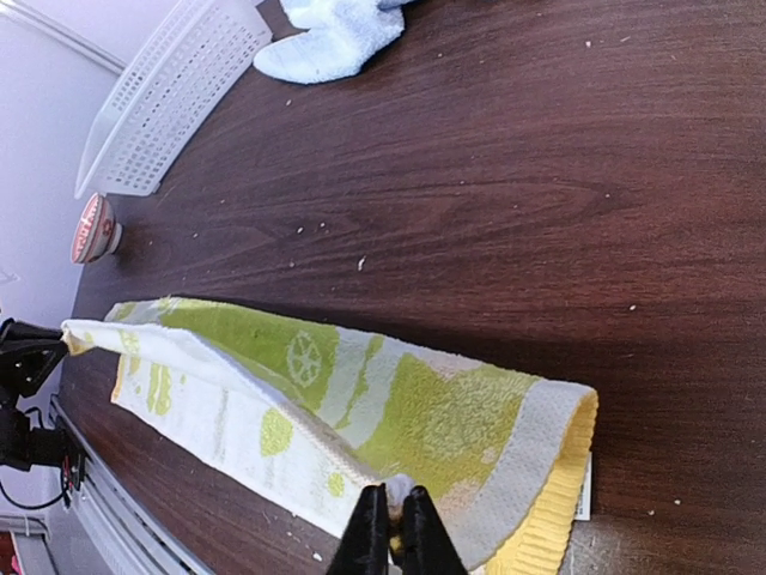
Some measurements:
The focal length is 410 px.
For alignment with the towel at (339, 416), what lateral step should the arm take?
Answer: 29 mm to the left.
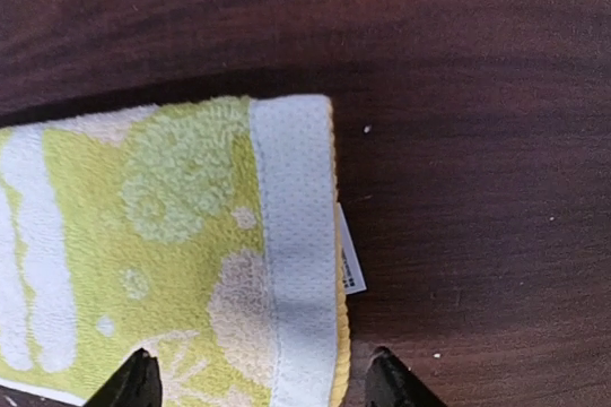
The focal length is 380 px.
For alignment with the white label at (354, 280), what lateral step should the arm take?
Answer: 30 mm to the right.
